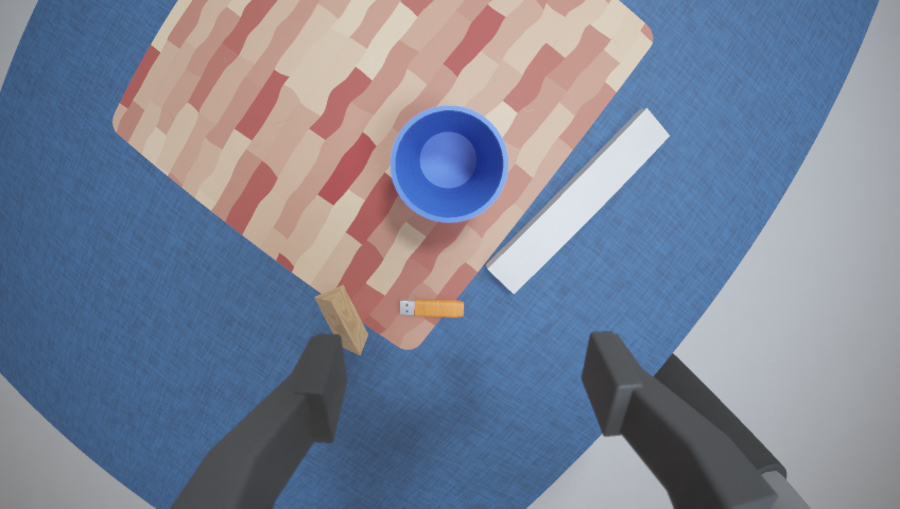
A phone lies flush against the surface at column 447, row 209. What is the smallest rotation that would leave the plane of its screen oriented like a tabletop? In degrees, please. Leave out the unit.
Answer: 82
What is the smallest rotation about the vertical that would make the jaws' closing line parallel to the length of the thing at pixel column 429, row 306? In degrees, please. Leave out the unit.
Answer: 2
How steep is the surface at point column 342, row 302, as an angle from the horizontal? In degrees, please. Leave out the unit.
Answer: 90
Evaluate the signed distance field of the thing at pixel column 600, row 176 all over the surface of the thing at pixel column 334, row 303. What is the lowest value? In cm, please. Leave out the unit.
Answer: 12
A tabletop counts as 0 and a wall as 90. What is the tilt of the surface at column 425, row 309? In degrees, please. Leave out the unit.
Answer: 0
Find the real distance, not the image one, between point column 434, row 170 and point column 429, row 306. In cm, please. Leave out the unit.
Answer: 11
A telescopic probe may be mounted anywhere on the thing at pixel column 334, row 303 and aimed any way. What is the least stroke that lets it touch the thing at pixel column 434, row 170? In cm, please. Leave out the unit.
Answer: 10
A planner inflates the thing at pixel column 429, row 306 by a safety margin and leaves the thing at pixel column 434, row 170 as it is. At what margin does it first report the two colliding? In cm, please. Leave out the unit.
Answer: 9
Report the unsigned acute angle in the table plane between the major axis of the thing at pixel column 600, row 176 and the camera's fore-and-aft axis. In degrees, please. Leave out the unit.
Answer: 47
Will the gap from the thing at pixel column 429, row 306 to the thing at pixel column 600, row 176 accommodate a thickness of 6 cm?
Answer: No
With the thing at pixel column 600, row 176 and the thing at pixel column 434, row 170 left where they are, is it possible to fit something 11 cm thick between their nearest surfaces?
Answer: No
